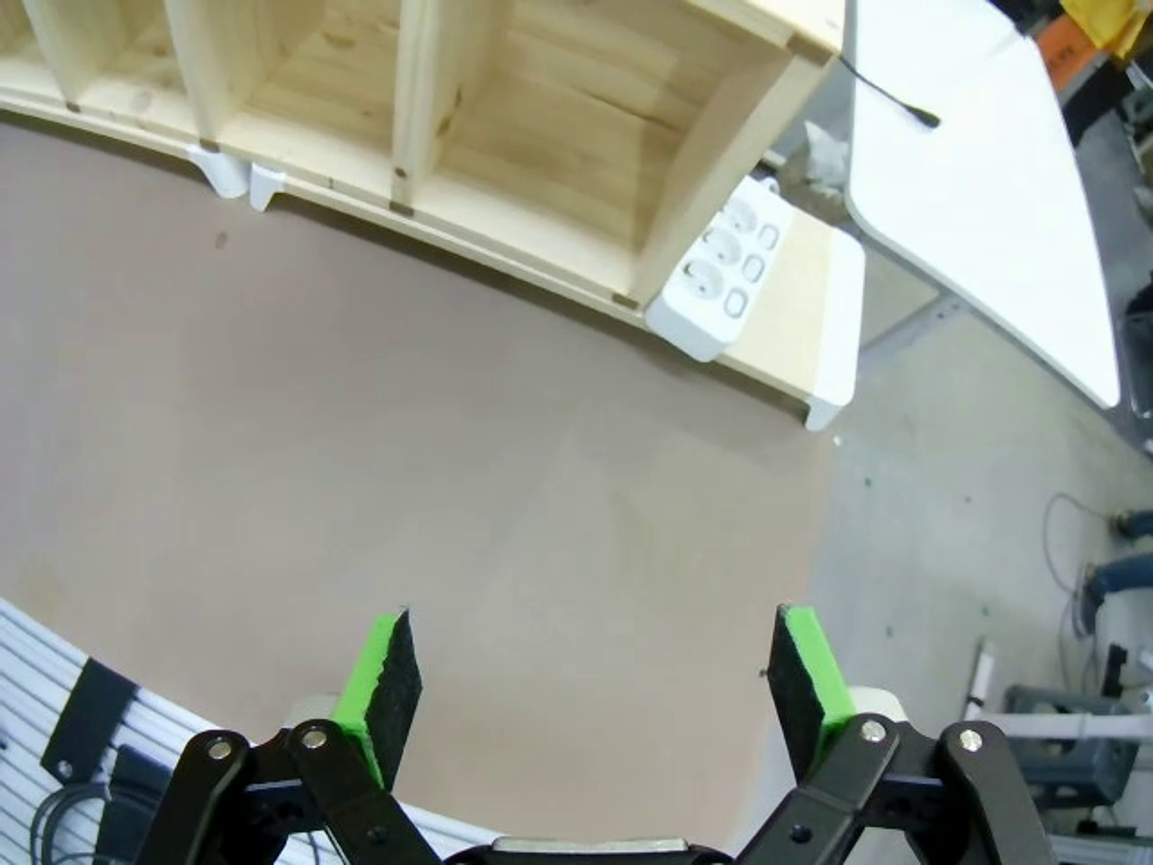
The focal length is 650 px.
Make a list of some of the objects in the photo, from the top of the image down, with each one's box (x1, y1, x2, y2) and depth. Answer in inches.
- white table: [847, 0, 1119, 407], 32.1 in
- wooden shelf unit: [0, 0, 845, 319], 20.6 in
- orange object: [1036, 14, 1099, 92], 65.3 in
- white power strip: [645, 177, 793, 362], 19.0 in
- black cable: [1041, 492, 1108, 692], 72.1 in

